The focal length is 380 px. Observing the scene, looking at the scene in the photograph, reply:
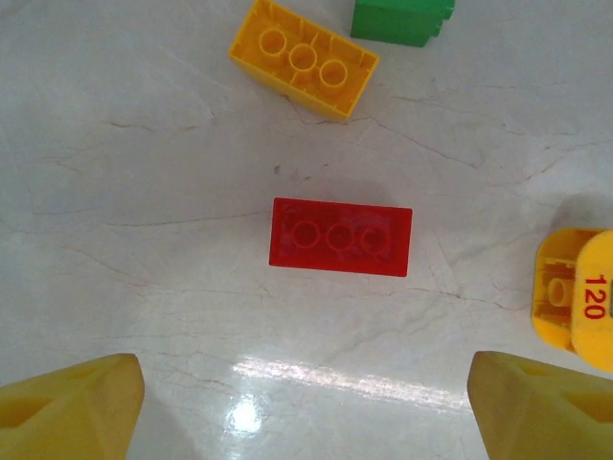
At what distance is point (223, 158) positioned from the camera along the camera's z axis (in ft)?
0.646

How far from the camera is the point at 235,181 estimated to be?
197 millimetres

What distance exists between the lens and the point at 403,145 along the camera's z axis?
0.636 ft

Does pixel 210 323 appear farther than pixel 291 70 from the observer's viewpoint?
Yes

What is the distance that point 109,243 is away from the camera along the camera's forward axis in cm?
20.0

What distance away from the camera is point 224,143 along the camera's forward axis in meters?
0.197

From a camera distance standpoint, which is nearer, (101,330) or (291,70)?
(291,70)

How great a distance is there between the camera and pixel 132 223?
199 mm

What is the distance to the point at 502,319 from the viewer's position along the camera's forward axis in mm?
194

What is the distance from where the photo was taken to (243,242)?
19.8 cm

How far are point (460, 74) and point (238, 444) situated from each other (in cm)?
22.7

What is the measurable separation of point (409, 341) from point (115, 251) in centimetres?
16.3

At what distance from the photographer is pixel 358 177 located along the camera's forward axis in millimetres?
195

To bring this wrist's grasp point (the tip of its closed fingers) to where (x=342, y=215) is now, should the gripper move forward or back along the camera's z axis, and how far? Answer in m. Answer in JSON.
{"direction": "forward", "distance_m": 0.081}

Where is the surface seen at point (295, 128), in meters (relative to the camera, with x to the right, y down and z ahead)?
(-0.003, -0.053, 0.195)

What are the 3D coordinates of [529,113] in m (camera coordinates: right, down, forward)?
(0.117, -0.061, 0.191)

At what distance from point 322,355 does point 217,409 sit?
64 millimetres

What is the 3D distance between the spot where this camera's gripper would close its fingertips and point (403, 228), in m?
0.099

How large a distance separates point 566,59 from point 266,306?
0.655 ft

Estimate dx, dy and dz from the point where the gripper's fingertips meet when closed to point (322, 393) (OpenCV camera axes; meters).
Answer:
(0.010, 0.051, 0.106)

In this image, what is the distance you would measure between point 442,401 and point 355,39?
7.63 inches

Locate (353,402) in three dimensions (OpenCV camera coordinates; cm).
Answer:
(2.8, 9.1, 19.8)

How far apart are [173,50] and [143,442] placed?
211 mm

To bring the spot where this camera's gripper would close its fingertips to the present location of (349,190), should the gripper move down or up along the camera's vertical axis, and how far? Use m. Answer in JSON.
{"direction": "up", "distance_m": 0.056}
